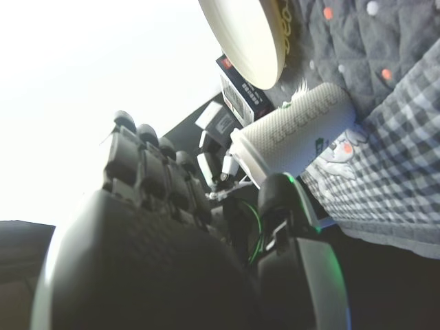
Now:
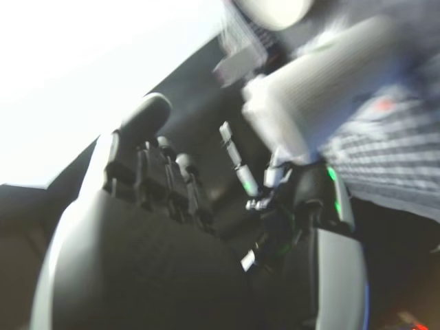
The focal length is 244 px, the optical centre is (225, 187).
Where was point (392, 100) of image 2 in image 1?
[350, 144]
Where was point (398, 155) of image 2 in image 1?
[365, 191]
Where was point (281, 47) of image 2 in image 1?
[267, 104]
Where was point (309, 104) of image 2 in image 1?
[272, 148]
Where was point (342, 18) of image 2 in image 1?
[303, 84]
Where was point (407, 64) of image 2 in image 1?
[351, 117]
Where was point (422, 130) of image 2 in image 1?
[375, 167]
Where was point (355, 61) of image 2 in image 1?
[308, 115]
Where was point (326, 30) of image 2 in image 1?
[295, 93]
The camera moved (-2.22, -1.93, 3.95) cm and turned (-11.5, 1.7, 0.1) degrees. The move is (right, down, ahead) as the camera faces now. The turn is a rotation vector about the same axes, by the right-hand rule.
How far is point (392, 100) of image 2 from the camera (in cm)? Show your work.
Match in image 1: (350, 144)
Lens distortion: too large to triangulate
Depth by eye ≈ 20.9 cm
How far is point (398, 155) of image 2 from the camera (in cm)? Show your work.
Match in image 1: (365, 191)
Lens distortion: too large to triangulate
Depth by eye ≈ 25.0 cm
